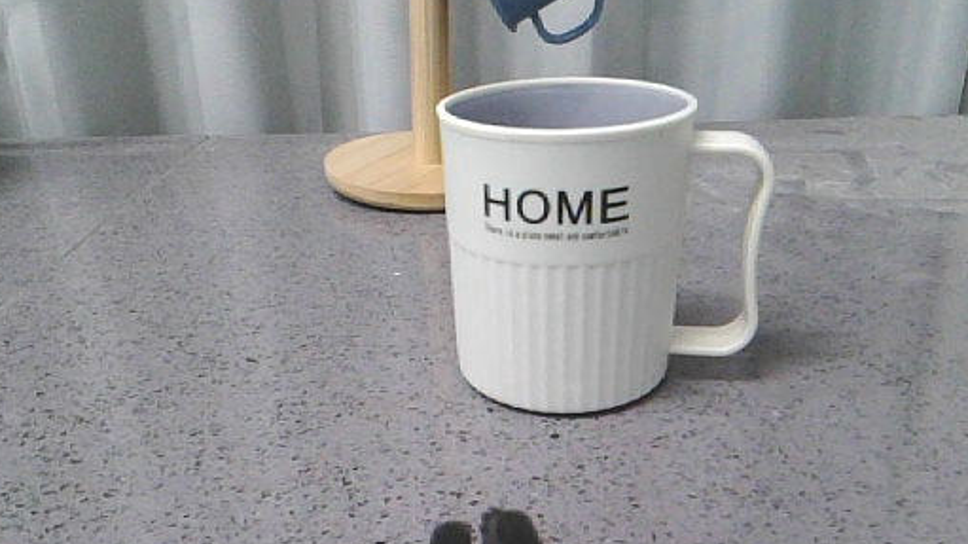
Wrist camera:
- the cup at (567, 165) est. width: 10 cm
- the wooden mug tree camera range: 54 cm
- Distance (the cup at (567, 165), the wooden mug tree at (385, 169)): 29 cm
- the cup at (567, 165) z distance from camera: 26 cm
